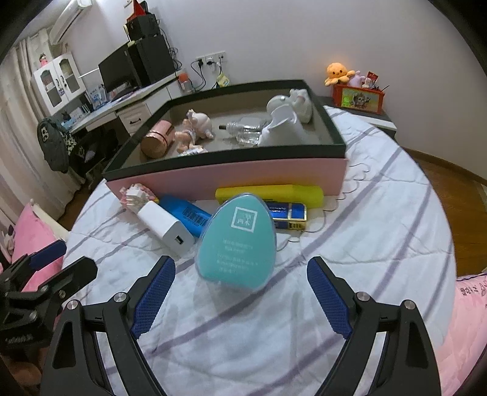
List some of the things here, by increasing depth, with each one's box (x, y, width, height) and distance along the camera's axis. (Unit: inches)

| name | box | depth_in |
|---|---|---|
| teal egg-shaped container | [196, 193, 80, 98] | 4.7 |
| pink box | [103, 80, 245, 121] | 5.7 |
| white usb charger | [137, 201, 58, 55] | 5.8 |
| yellow highlighter | [215, 185, 109, 23] | 6.2 |
| blue tube | [159, 195, 52, 43] | 6.9 |
| white animal figurine | [290, 89, 23, 34] | 9.3 |
| clear plastic bottle | [219, 118, 49, 28] | 9.3 |
| white animal figurine | [267, 95, 25, 20] | 9.4 |
| rose gold cylinder | [141, 120, 34, 39] | 10.1 |
| white animal figurine | [187, 109, 27, 30] | 10.2 |
| orange octopus plush | [324, 62, 31, 24] | 30.2 |
| clear plastic bottle | [178, 72, 17, 23] | 44.7 |

